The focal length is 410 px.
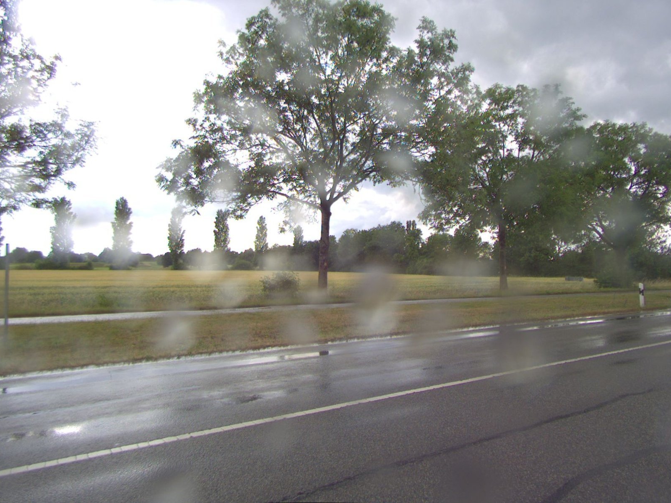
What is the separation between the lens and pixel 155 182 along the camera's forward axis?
14641 millimetres

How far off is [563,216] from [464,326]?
1874cm

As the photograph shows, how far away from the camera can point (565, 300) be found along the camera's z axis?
18270 mm

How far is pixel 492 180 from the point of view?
2217 centimetres

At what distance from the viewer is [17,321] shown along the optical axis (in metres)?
9.76

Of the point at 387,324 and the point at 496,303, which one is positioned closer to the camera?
the point at 387,324

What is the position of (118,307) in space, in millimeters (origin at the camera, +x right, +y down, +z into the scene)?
(-7564, 1867, 13951)

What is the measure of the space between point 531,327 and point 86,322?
10864 mm

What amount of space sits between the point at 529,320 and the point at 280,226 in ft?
47.8

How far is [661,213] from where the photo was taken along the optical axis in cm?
3843

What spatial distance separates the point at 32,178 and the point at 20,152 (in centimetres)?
106

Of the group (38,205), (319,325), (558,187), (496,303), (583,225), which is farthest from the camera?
(583,225)

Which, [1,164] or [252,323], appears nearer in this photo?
[252,323]

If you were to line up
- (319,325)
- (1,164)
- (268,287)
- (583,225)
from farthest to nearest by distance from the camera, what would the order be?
(583,225) > (268,287) > (1,164) > (319,325)

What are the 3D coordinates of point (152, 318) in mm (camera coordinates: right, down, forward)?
(-4954, 1742, 10877)

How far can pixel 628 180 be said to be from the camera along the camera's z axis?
33896 millimetres

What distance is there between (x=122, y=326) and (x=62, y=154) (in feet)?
25.4

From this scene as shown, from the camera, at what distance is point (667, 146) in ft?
99.1

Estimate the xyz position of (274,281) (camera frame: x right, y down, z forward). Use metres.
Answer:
(-2.88, 1.36, 19.08)

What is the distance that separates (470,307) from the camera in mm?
14915

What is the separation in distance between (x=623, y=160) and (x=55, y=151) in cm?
3446

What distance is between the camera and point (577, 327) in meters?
9.86

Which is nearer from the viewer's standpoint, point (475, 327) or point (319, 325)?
point (475, 327)
